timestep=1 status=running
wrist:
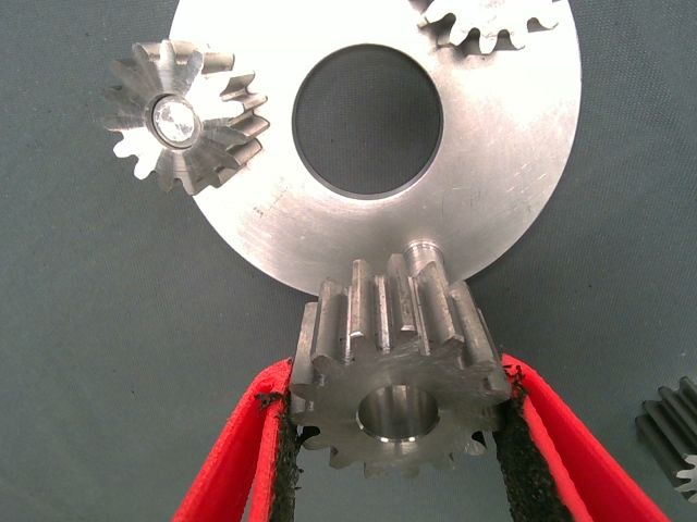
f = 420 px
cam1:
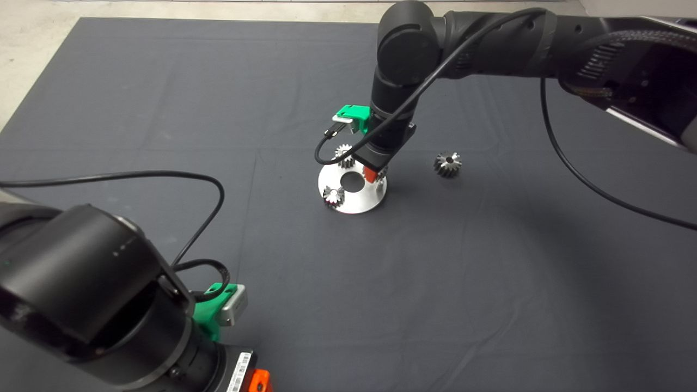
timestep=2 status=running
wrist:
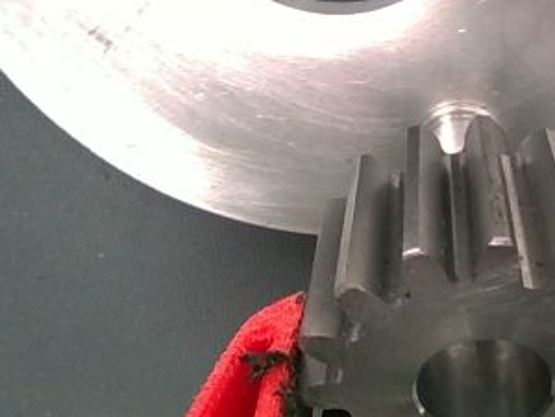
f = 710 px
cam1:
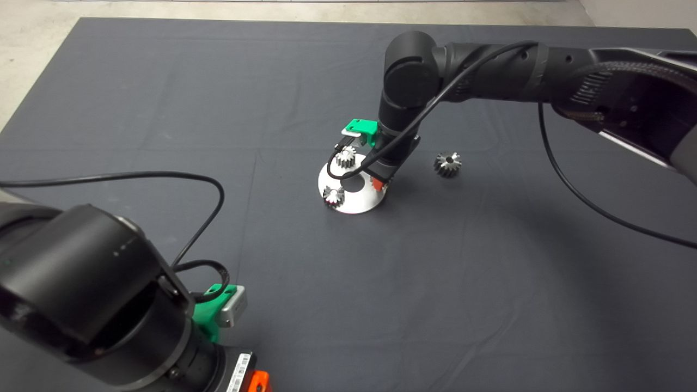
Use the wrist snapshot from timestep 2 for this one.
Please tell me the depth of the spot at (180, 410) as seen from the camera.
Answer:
About 0.181 m from the camera.
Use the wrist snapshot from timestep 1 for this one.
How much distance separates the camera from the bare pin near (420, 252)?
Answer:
I'd estimate 0.152 m.
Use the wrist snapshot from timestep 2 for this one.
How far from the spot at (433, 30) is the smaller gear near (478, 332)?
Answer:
Close to 0.056 m.
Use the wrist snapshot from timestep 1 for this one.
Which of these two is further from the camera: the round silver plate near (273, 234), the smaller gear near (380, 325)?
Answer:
The round silver plate is further away.
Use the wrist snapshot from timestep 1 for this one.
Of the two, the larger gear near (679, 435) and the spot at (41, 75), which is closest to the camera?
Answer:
The spot at (41, 75) is closer to the camera.
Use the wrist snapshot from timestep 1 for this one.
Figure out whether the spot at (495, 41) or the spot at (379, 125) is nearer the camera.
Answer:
Should be the spot at (495, 41).
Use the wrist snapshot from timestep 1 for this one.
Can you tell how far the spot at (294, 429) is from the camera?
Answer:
It's about 0.082 m away.
